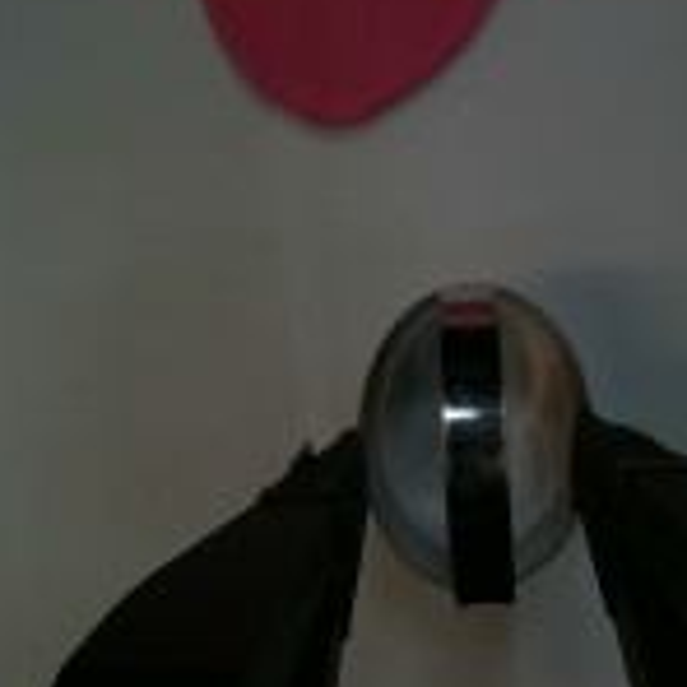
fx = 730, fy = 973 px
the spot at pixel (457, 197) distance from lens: 185 mm.
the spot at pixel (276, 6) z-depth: 191 mm.
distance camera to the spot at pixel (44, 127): 209 mm.
